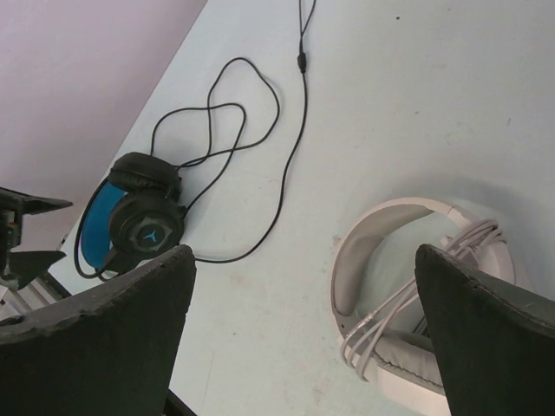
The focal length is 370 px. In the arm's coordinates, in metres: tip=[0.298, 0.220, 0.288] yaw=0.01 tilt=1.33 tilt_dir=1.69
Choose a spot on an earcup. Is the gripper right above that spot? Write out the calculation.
Earcup: pixel (141, 172)
Where the gripper would land: (425, 326)
Offset right in the picture ≈ -0.341 m
Offset up in the picture ≈ 0.217 m
Picture right, in the arm's axes = (cos(yaw), sin(yaw)) = (cos(0.01), sin(0.01)) = (1.000, 0.010)
Picture up, in the arm's axes = (-sin(yaw), cos(yaw)) = (-0.010, 1.000)
Move = offset right * picture right + offset up * picture up = -0.341 * (1.000, 0.010) + 0.217 * (-0.010, 1.000) = (-0.343, 0.214) m
Goal = tip + move = (0.298, 0.220) + (-0.343, 0.214) = (-0.045, 0.434) m
Distance to move = sqrt((-0.343)^2 + 0.214^2) = 0.404 m
Lined up (within 0.02 m)? 0.404 >= 0.02, so no
